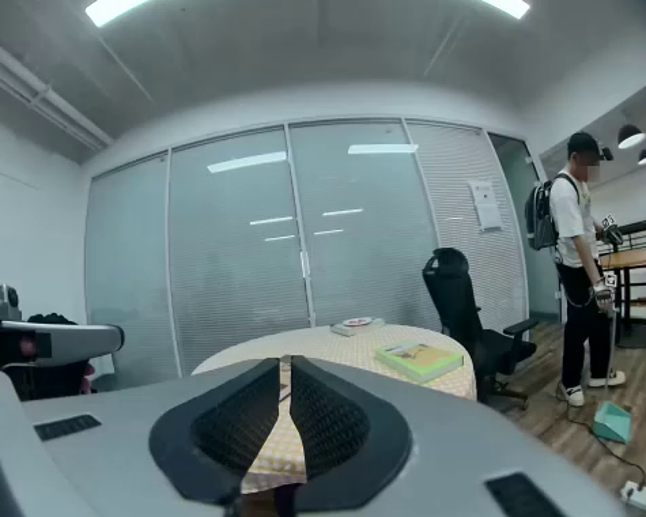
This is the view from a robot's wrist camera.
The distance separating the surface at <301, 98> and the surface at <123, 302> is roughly 95.7 in.
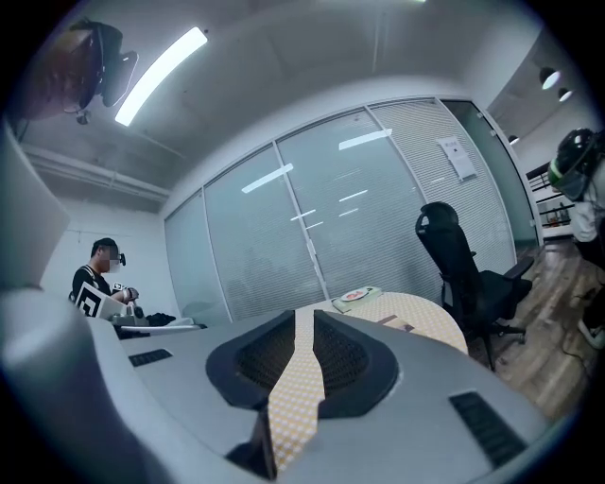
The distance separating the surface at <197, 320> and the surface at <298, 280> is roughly 61.8 in.
